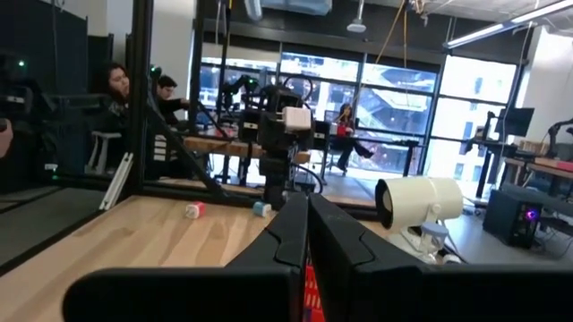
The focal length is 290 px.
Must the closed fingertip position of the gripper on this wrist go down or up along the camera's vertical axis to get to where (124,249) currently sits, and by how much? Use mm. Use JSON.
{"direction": "down", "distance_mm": 135}

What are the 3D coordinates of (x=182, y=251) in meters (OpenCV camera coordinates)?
(-0.178, 0.162, 0.504)

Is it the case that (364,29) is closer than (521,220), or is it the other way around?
(521,220)

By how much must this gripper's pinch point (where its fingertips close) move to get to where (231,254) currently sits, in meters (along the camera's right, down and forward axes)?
(-0.105, 0.153, 0.410)

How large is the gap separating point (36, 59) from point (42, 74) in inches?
5.24

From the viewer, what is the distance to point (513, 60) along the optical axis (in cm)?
422.8

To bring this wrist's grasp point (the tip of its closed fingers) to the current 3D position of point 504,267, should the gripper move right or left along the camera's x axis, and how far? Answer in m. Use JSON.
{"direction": "right", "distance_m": 0.016}

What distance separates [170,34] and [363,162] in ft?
10.268

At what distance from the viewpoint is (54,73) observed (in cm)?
271.9

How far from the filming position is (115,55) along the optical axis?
136.07 inches

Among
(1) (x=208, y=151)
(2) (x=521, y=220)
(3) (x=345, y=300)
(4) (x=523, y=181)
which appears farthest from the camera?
(4) (x=523, y=181)

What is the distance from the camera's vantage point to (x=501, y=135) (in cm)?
348.6

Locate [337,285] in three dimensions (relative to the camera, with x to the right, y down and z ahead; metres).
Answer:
(0.013, 0.030, 0.070)

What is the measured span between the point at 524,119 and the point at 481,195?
102.4cm

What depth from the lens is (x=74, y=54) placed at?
9.710 feet

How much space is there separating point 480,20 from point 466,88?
0.951 m

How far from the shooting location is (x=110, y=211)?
2.059ft

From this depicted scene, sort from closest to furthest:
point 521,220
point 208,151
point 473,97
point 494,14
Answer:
point 208,151
point 521,220
point 494,14
point 473,97

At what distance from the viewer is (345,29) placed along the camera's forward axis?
4199mm

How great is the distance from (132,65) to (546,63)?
5125mm

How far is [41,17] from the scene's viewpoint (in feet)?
8.379

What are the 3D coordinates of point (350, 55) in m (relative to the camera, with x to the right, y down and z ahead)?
(0.962, -1.502, 4.265)

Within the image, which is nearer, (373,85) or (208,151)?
(208,151)

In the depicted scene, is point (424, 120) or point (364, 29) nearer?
point (364, 29)

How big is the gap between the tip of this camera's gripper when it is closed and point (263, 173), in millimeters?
637

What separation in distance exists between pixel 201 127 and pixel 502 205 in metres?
2.994

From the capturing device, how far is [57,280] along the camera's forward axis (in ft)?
1.285
